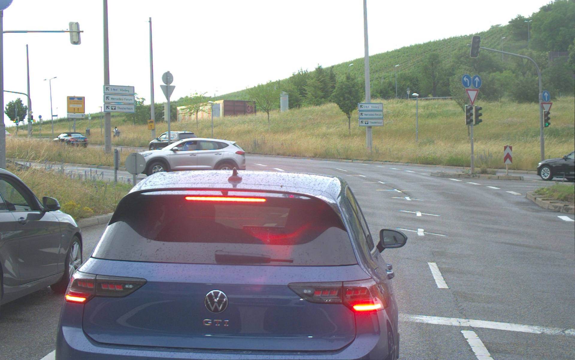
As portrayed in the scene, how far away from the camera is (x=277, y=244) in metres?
4.75

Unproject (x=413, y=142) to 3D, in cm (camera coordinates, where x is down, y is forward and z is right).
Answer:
(-250, 7637, 953)

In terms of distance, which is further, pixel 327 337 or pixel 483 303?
pixel 483 303

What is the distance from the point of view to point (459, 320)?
1034 centimetres

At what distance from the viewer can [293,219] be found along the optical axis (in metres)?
4.98

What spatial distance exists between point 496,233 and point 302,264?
53.9 ft

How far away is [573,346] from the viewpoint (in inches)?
349

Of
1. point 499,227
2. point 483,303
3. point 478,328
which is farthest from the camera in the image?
point 499,227

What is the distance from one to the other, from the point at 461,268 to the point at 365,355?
1059 cm

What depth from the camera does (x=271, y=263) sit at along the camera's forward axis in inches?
190

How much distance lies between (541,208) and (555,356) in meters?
19.3

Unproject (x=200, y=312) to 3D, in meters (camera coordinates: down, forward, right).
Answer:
(0.62, 4.69, -0.39)

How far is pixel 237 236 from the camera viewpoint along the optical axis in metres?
4.95

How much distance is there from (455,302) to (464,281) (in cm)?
200

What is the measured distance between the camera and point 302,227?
498 centimetres

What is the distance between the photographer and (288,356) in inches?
185

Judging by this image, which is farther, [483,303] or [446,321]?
[483,303]

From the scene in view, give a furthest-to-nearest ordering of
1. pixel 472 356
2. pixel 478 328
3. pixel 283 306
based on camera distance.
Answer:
pixel 478 328 > pixel 472 356 > pixel 283 306

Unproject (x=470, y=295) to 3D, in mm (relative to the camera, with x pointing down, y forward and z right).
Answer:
(1397, 12081, 2173)

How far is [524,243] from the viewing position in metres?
18.9

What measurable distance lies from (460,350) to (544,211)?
60.9 feet

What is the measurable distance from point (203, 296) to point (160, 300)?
196 millimetres
